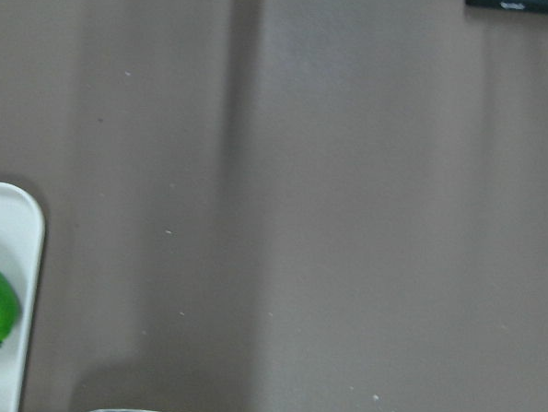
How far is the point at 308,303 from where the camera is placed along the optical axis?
0.33m

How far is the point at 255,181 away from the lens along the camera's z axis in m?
0.33

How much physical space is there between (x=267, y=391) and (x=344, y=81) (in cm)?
24.8

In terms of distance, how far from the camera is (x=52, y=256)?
1.113ft

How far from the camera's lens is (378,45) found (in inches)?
13.10

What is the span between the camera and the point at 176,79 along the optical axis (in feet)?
1.11

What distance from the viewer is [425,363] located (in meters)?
0.32

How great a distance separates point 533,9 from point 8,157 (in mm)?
429

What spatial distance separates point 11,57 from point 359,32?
11.10 inches

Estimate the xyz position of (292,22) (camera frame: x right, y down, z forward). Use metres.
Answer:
(0.015, -0.145, 0.337)

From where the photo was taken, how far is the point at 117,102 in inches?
13.44

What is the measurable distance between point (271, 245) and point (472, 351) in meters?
0.17

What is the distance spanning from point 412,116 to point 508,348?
0.19 m

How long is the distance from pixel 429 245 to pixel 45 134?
0.32m

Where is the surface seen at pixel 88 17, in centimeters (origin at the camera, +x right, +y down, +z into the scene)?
(-15.0, -15.2, 34.5)

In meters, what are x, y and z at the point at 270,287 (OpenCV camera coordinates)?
(-0.003, 0.063, 0.331)

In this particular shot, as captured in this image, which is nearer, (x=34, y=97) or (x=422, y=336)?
(x=422, y=336)

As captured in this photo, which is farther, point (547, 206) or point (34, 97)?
point (34, 97)

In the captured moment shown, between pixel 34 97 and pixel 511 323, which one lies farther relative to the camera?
pixel 34 97

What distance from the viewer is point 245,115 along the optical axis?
0.34m

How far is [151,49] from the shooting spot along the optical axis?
34.1 centimetres
